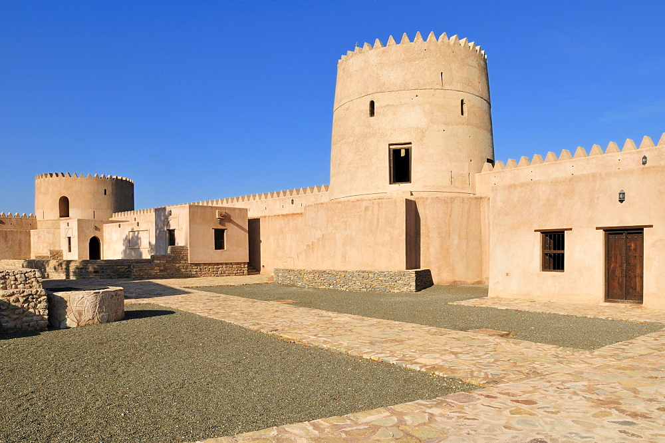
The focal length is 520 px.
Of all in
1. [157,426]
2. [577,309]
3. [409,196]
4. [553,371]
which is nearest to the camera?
[157,426]

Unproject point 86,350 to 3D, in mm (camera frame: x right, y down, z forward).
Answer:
(-3117, 1632, 6609)

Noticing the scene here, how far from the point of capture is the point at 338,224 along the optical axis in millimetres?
16641

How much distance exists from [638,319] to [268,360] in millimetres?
6469

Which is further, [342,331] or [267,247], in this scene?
[267,247]

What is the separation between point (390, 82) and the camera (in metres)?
17.3

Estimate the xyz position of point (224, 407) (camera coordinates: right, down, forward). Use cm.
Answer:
(-89, 153, 432)

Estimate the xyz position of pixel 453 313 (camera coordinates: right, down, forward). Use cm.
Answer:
(229, 174, 990)

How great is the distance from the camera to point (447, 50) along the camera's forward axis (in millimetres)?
17266

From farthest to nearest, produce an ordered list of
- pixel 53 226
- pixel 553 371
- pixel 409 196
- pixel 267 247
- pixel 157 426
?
pixel 53 226, pixel 267 247, pixel 409 196, pixel 553 371, pixel 157 426

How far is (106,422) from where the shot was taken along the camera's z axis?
13.1 ft

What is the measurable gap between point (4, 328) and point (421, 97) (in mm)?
13323

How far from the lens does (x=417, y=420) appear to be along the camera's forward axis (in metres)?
3.87

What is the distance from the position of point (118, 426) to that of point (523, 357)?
14.0 ft

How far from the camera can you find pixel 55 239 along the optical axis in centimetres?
3166

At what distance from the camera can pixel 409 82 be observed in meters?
17.1

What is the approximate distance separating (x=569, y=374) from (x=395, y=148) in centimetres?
1291

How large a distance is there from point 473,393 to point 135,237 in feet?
84.4

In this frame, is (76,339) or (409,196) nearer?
(76,339)

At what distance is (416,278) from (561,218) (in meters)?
4.49

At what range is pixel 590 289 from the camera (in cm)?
1094

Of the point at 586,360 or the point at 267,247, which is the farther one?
the point at 267,247

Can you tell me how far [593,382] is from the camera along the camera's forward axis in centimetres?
482
